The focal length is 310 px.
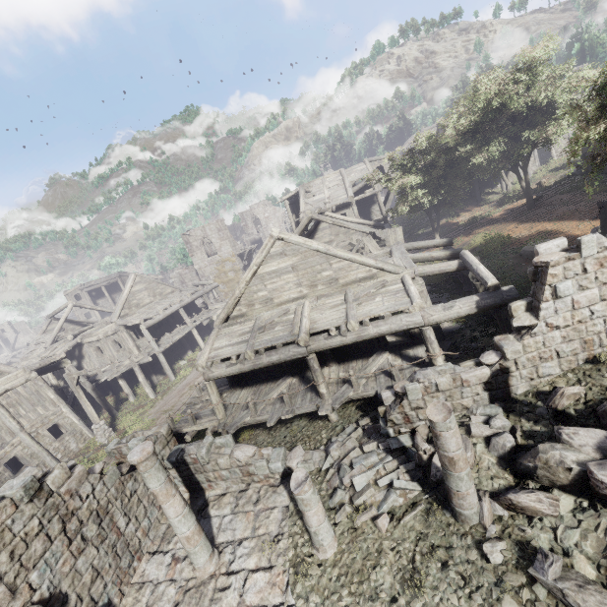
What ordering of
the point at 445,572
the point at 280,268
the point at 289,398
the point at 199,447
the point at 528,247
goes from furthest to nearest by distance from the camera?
the point at 528,247, the point at 280,268, the point at 289,398, the point at 199,447, the point at 445,572

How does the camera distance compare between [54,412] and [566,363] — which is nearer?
[566,363]

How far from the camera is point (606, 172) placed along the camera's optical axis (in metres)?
19.5

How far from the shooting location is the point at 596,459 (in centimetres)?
602

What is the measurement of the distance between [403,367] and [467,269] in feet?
14.7

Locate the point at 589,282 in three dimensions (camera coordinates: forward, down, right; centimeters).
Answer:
(759, -50, 691)

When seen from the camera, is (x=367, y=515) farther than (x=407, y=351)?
No

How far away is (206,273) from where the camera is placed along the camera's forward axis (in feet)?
145

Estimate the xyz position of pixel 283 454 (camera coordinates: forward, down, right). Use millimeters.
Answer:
(10803, 5136, -674)

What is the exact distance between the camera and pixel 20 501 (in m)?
7.10

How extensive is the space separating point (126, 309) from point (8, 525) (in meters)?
22.0

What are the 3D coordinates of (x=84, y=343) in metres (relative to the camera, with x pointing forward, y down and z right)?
(26.87, 3.42, -18.69)

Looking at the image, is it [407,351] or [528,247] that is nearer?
[407,351]

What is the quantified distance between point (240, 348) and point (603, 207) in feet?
47.2

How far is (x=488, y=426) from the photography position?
8.09 meters

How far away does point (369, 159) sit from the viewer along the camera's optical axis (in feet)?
103

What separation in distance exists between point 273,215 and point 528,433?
6231cm

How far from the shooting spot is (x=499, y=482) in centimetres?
707

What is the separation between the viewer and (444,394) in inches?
348

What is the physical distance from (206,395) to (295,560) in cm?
907

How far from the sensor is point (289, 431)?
12.7m

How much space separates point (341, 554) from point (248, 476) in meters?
4.32

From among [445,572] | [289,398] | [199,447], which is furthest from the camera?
[289,398]
